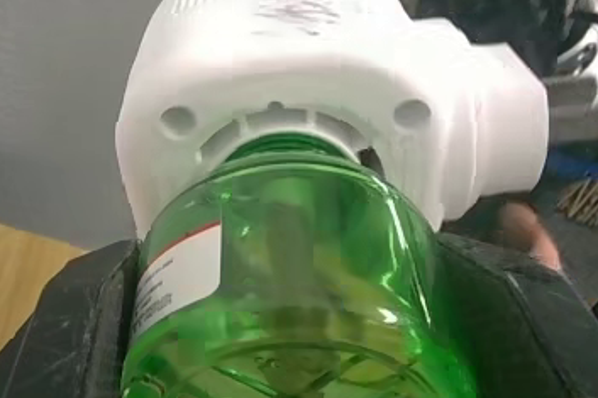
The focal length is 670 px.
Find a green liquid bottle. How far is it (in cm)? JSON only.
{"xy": [297, 373], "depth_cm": 7.2}
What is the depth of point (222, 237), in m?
0.077
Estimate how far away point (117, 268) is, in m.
0.082
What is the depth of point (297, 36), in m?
0.100
